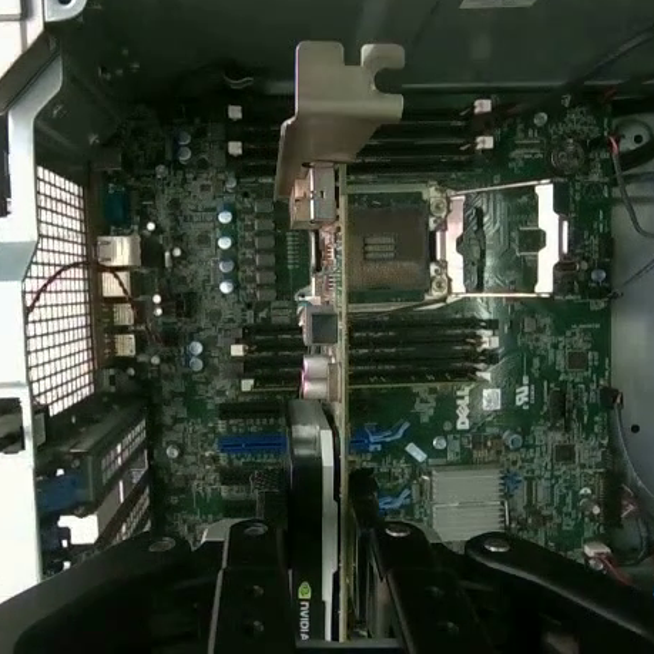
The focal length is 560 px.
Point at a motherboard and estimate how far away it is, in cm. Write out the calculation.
Position in the image: (476, 247)
Endpoints: (105, 327), (608, 329)
Apparent span = √((608 - 105)² + (329 - 327)²) = 503 px
Physical span ≈ 30.5 cm
Depth = focal length × physical span / apparent span = 560 × 30.5 / 503 = 34.0 cm
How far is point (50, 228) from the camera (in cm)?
25.5
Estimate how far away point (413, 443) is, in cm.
34.6
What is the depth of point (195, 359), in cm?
33.4
